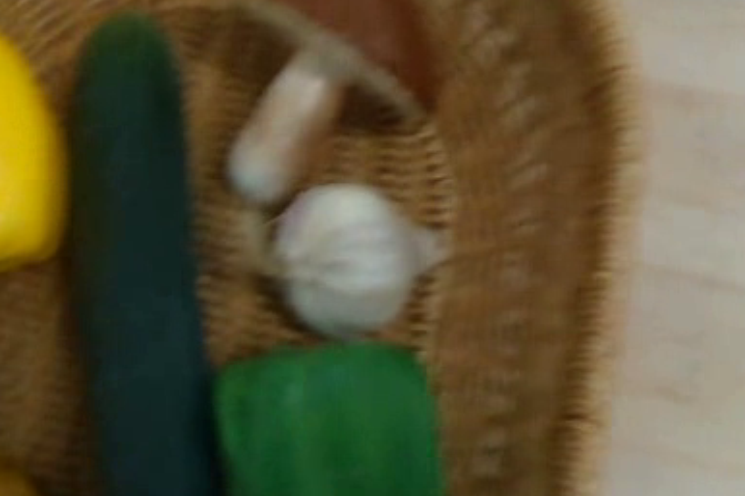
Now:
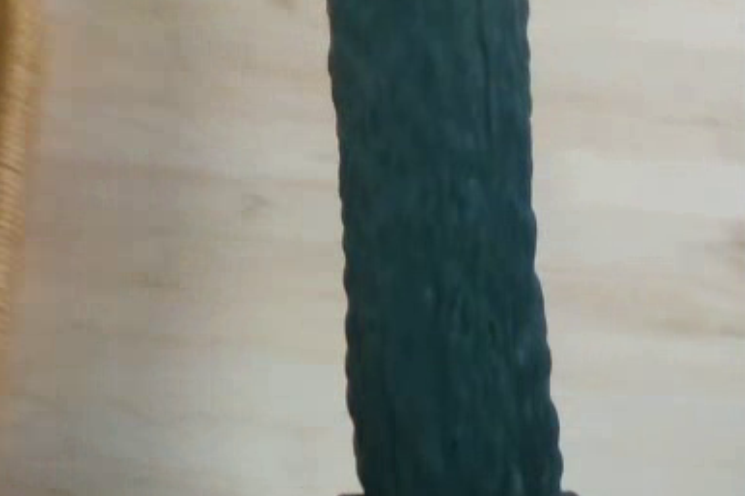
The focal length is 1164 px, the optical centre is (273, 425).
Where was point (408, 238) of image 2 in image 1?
out of view
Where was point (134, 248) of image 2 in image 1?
[652, 355]
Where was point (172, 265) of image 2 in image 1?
[694, 379]
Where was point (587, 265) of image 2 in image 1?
out of view
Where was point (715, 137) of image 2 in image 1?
out of view
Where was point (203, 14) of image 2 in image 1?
[736, 110]
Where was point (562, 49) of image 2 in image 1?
out of view
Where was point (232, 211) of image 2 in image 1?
out of view
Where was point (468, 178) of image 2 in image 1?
out of view
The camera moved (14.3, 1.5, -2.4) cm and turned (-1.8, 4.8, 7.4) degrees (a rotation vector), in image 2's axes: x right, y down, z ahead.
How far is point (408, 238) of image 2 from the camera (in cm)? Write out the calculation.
Same point in image 1: out of view, so can't triangulate
Depth by eye ≈ 16.9 cm
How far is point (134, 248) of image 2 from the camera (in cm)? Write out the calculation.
Same point in image 1: (652, 355)
Lens distortion: small
Corrected for the turn = (652, 355) rotated by (1.8, -4.8, -7.4) degrees = (534, 279)
Parallax in x = 534 − 134 = 400 px
Pixels from centre = 534 − 273 = 261 px
Depth = (focal length × move right − pixels from centre × move ahead) / parallax = (1164 × 14.3 − 261 × (-2.4)) / 400 = (16645.2 − (-626.4)) / 400 = 17271.6 / 400 = 43.2 cm
